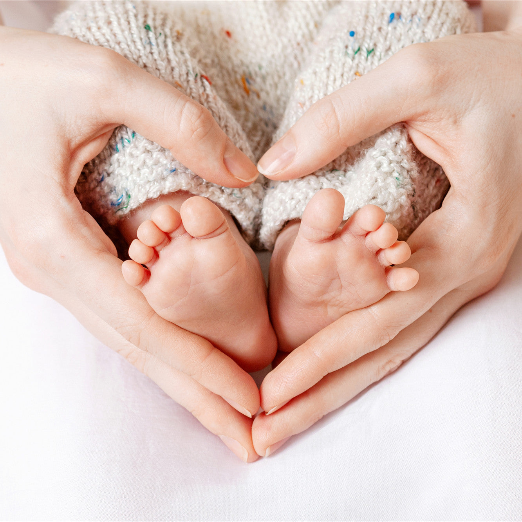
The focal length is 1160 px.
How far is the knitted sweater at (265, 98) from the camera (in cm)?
42.7
